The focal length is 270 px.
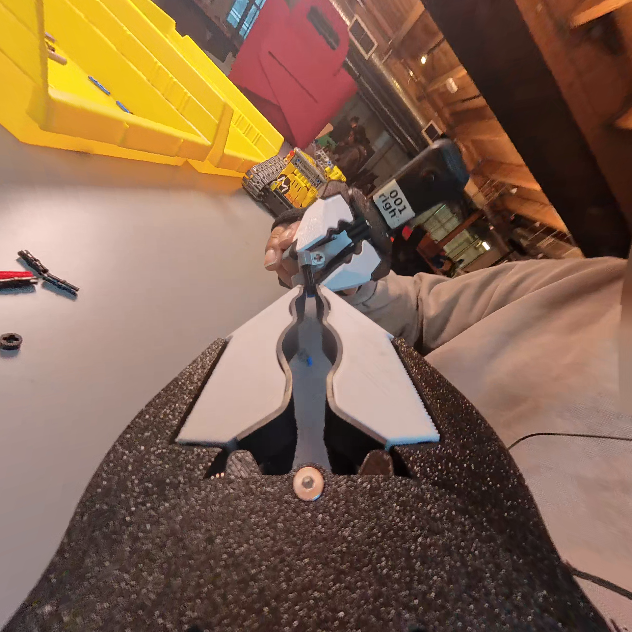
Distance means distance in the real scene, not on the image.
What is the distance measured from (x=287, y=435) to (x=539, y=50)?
4594 mm

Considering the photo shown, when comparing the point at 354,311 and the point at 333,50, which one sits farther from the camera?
the point at 333,50

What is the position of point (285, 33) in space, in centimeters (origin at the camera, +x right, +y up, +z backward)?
(-8.9, 81.8, -76.8)

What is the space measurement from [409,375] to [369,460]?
0.102 feet

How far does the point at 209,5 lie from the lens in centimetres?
276.2

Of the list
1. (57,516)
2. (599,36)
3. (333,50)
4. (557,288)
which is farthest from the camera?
(599,36)

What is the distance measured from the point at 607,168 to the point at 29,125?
5067 millimetres

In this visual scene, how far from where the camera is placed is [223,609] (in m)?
0.04

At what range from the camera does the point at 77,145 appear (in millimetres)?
236

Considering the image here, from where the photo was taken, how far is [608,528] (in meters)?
0.16

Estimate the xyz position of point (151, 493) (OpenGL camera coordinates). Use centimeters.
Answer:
(-3.3, -3.6, -5.4)

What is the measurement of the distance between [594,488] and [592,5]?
14.317 feet

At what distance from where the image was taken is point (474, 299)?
380 mm

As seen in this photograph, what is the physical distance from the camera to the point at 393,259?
11.833ft

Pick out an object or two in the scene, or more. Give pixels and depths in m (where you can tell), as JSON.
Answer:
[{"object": "thin black axle", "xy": [306, 285]}, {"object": "yellow-and-grey brick model", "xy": [294, 181], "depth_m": 0.474}]

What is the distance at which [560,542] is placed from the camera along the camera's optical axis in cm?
16.6

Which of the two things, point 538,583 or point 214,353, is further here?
point 214,353

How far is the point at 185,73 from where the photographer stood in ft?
1.08
